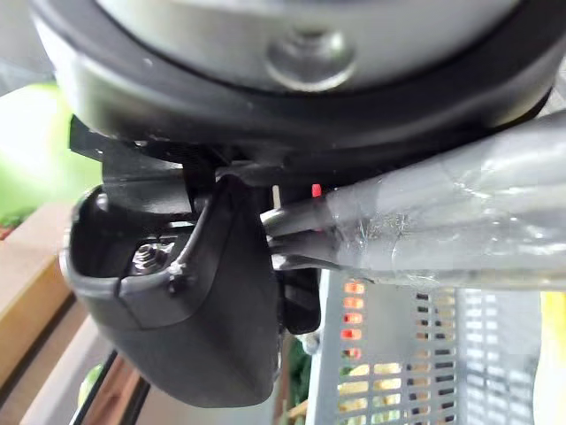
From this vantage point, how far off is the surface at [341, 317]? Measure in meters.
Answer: 0.239 meters
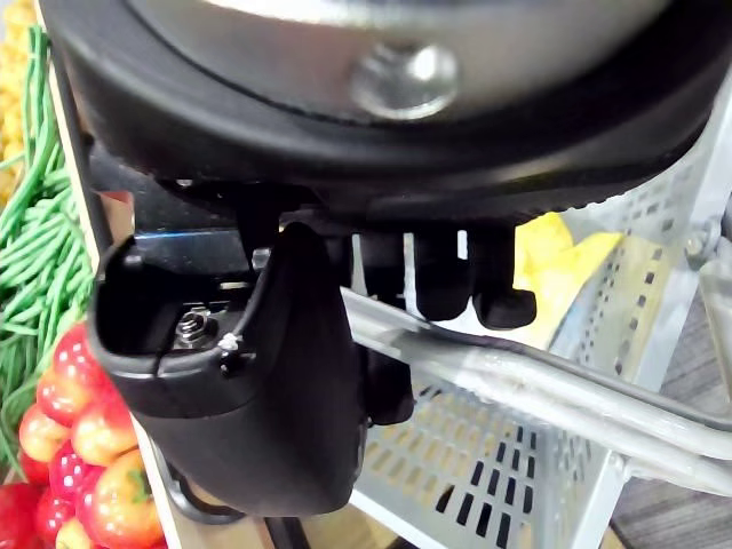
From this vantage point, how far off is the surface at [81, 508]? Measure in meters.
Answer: 0.259 meters
